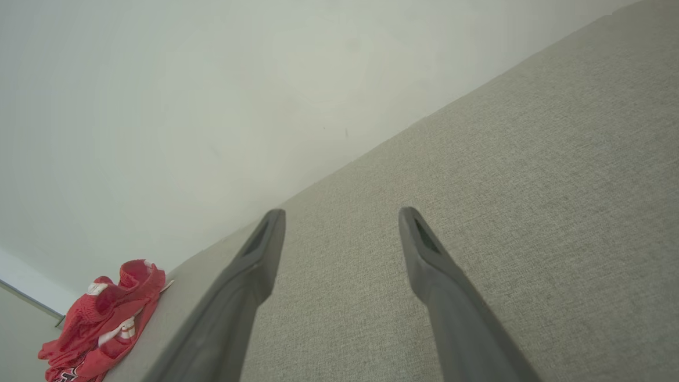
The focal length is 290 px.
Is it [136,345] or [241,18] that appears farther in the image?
[241,18]

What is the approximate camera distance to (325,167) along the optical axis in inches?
26.45

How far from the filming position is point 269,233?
0.322ft

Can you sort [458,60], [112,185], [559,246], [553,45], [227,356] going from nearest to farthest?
[227,356], [559,246], [553,45], [458,60], [112,185]

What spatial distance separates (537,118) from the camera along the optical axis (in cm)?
26.3

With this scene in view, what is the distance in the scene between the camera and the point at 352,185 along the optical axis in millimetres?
394

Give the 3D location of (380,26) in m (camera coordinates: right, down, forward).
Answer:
(0.075, -0.294, 0.523)

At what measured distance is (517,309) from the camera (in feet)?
0.510

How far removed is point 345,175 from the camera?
1.434ft

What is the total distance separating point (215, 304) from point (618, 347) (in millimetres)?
175

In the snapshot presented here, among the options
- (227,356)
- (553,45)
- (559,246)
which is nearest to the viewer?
(227,356)

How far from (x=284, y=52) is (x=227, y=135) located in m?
0.221

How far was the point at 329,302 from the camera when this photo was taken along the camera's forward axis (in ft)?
0.809

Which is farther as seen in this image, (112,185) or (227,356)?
(112,185)

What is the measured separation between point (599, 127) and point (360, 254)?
221mm

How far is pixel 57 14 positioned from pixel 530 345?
0.887 meters

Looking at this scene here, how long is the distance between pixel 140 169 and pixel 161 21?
0.349m

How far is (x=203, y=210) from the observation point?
767 millimetres

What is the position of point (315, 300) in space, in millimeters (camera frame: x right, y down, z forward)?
(-22, 102, 259)

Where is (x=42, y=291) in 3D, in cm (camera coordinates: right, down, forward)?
(-100.9, 33.8, 94.6)

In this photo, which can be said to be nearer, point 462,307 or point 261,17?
point 462,307

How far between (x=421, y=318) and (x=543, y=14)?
1.886 feet

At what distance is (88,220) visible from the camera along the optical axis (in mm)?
821
